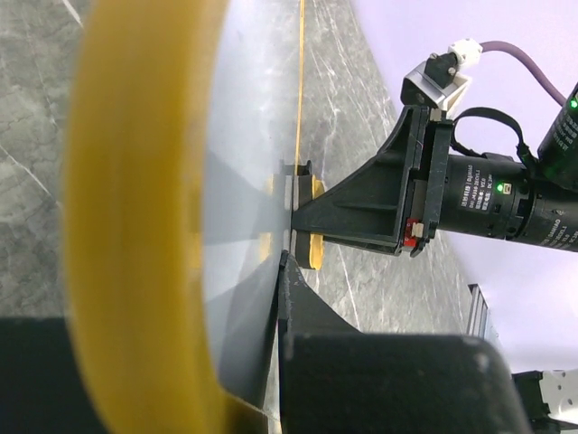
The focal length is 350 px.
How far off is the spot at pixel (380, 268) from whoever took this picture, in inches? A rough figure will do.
20 inches.

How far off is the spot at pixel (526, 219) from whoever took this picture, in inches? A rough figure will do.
9 inches.

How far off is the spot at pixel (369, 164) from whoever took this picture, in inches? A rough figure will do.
10 inches.

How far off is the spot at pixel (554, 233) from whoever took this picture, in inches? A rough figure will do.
9 inches.

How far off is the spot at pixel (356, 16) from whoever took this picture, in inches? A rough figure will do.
26 inches.

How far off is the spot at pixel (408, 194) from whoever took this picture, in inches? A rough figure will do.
9 inches.

